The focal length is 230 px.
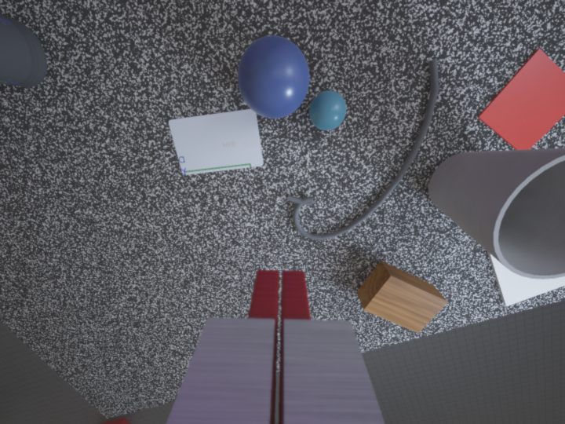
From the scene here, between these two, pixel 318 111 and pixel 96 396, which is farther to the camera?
pixel 96 396

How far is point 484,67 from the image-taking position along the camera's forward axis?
198 mm

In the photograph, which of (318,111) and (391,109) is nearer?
(318,111)

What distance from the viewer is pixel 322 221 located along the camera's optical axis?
0.254 m

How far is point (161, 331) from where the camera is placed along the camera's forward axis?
0.321 metres

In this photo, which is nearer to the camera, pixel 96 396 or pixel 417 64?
pixel 417 64

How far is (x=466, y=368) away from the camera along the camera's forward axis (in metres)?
1.433

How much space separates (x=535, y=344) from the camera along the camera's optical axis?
4.413 feet

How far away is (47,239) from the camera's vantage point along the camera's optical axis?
27.2 cm

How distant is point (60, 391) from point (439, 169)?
2597 millimetres

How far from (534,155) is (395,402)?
2.054m

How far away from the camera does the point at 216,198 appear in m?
0.248

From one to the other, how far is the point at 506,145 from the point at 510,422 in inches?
99.03

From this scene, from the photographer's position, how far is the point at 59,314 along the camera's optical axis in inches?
12.38

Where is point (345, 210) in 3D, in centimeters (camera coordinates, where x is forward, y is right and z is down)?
(24.9, 6.9, -0.2)

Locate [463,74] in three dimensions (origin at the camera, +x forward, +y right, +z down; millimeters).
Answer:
(201, 160, -121)

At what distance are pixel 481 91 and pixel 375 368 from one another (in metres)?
1.724
